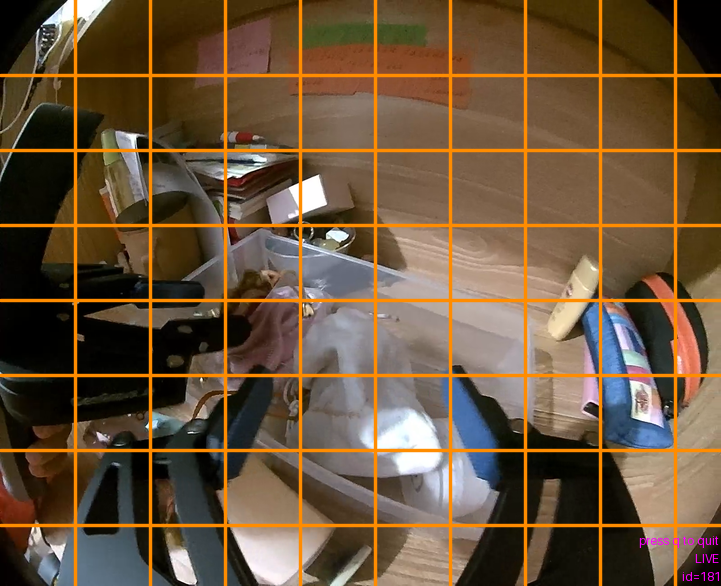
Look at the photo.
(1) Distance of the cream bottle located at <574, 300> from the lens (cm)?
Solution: 22.9 cm
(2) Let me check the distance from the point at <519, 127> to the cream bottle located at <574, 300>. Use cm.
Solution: 18.7 cm
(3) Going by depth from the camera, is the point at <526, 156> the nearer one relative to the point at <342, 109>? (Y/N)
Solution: Y
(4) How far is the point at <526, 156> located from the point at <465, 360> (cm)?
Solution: 21.3 cm
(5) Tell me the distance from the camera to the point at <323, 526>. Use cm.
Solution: 10.2 cm
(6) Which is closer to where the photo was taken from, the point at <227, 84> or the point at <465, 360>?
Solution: the point at <465, 360>
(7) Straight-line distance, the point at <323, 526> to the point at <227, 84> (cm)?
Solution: 46.7 cm
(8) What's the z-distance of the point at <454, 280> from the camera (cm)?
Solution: 33.1 cm
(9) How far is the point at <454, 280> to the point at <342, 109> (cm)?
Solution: 24.2 cm
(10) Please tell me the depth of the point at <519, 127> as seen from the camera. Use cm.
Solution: 20.2 cm
